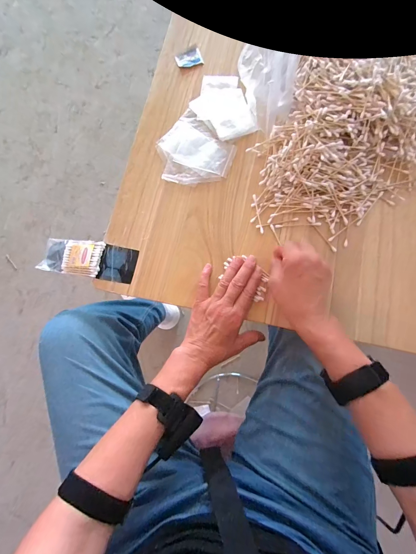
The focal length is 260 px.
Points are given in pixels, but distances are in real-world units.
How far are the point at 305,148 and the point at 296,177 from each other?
0.04 metres

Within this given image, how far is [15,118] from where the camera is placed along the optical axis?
1160mm

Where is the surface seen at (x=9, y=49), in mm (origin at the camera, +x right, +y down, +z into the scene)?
(-929, -1063, 1233)

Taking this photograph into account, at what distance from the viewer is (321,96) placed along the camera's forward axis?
16.80 inches

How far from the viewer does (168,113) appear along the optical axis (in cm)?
51.0

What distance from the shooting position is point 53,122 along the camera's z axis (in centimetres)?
113.8

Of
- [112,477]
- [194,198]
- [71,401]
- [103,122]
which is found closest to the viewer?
[112,477]

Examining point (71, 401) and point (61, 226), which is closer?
point (71, 401)

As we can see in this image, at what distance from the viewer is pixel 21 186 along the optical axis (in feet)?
3.56

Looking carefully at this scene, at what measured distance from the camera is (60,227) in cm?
104.7

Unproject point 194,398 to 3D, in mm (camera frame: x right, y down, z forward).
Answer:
(-43, 395, 862)

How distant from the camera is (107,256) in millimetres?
451

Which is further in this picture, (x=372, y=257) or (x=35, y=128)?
(x=35, y=128)

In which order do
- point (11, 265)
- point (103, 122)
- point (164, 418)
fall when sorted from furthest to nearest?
point (103, 122) > point (11, 265) > point (164, 418)

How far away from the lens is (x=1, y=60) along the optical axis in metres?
1.22

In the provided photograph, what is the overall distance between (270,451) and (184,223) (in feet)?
1.21

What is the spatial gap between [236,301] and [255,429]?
0.624 feet

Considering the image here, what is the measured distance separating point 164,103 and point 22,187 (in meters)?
0.89

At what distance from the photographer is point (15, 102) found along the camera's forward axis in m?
1.18

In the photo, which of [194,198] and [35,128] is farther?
[35,128]

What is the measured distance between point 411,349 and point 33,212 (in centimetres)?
126.8

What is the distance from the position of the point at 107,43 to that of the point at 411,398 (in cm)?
190.1

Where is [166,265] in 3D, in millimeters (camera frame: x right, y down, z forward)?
(-69, -20, 443)
